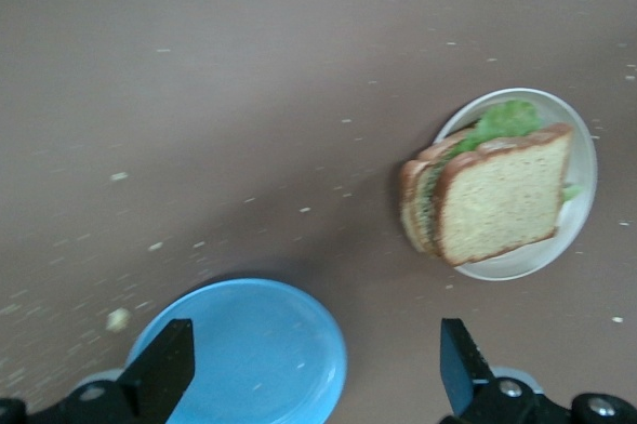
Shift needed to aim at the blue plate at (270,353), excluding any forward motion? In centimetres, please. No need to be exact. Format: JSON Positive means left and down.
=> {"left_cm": 6, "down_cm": 14}
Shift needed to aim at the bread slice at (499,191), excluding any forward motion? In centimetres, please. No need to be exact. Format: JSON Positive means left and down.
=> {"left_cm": -14, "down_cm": -3}
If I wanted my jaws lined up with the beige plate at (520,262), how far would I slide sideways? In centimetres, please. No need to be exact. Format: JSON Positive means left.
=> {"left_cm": -20}
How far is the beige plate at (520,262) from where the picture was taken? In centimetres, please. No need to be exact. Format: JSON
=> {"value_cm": 45}
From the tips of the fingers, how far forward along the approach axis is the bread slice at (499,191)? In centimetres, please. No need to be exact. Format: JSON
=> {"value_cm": 20}
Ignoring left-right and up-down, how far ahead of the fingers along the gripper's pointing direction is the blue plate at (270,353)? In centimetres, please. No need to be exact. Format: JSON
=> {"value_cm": 23}
